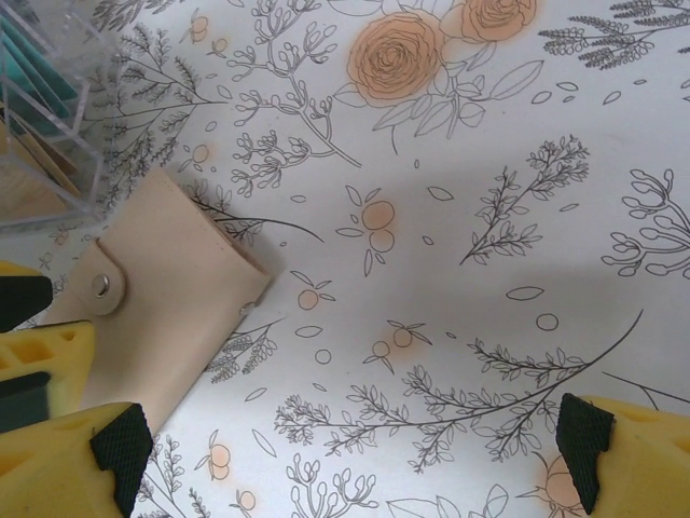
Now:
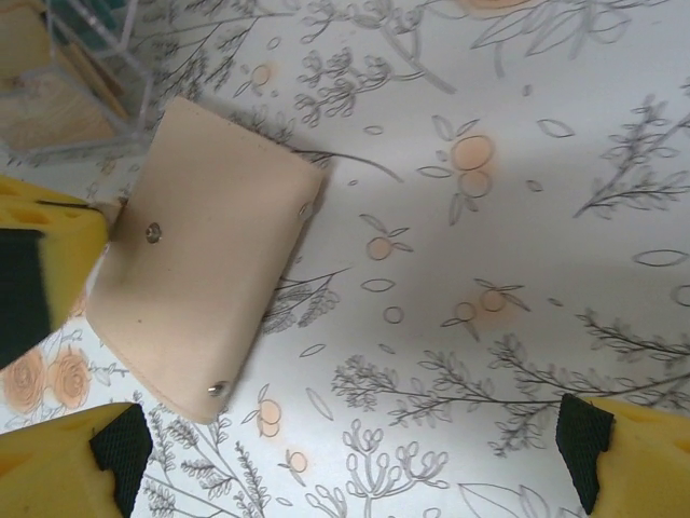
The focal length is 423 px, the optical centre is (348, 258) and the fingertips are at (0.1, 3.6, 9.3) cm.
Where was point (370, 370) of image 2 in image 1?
[306, 408]
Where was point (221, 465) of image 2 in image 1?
[176, 513]
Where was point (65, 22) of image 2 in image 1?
[18, 113]
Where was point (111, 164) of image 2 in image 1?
[64, 235]
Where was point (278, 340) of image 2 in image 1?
[225, 388]
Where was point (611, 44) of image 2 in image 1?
[474, 128]
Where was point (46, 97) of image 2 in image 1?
[2, 178]
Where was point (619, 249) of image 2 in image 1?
[495, 288]
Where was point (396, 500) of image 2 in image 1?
out of view
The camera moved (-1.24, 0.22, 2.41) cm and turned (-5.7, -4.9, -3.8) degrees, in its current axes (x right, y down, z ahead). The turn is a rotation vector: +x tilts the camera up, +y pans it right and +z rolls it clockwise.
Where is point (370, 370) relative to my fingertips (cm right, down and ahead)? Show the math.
Same point in image 1: (306, 408)
Lens distortion: small
Corrected for the turn = (306, 408) rotated by (5.7, 4.9, 3.8) degrees = (335, 360)
Disparity in x = 335 - 370 = -35 px
Pixels from centre = 335 - 348 = -13 px
Depth = (focal length * move right - pixels from centre * move ahead) / disparity = (423 * (-1.24) - (-13) * 2.41) / (-35) = (-524.52 - (-31.33)) / (-35) = -493.19 / (-35) = 14.1 cm
Right of the camera = (x - centre x) * depth / focal length = (370 - 348) * 14.1 / 423 = 0.7 cm
Down from the camera = (y - centre y) * depth / focal length = (370 - 258) * 14.1 / 423 = 3.7 cm
Offset = (right, down, depth) - fingertips = (0.7, 3.7, 14.1) - (0.1, 3.6, 9.3) = (0.6, 0.1, 4.8) cm
Would the fingertips close on that exact spot? no
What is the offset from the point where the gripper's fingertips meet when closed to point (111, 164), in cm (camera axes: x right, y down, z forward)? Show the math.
Same point in image 1: (64, 235)
Lens distortion: small
Corrected for the turn = (64, 235) rotated by (5.7, 4.9, 3.8) degrees = (114, 178)
Disparity in y = 178 - 164 = 14 px
Pixels from centre = 178 - 258 = -80 px
Depth = (focal length * move down - pixels from centre * move ahead) / disparity = (423 * 0.22 - (-80) * 2.41) / 14 = (93.06 - (-192.8)) / 14 = 285.86 / 14 = 20.4 cm
Right of the camera: about -11.6 cm
Down from the camera: about -4.6 cm
Offset = (right, down, depth) - fingertips = (-11.6, -4.6, 20.4) - (0.1, 3.6, 9.3) = (-11.7, -8.2, 11.1) cm
Would the fingertips close on that exact spot? no
